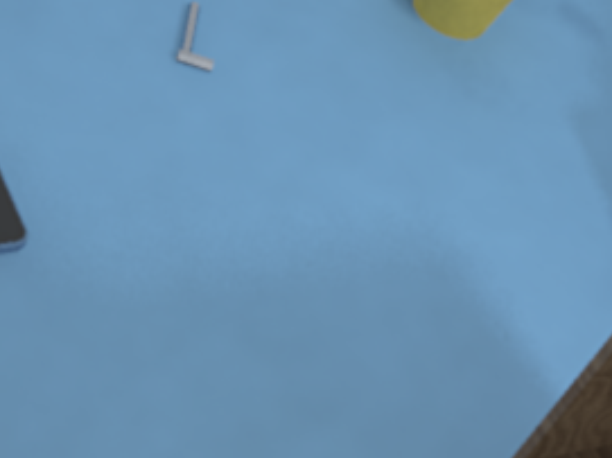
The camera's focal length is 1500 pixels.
camera to the surface at <59, 68> longer than camera to the surface at <432, 7>?

no

How much distance separates the camera from the surface at <556, 346>?

approx. 964 mm

The surface at <432, 7> to the surface at <436, 1>, how far?

approx. 9 mm

the depth at the surface at <125, 441>?

approx. 802 mm

Who's farther from the camera here, the surface at <436, 1> or the surface at <310, 238>?

the surface at <436, 1>

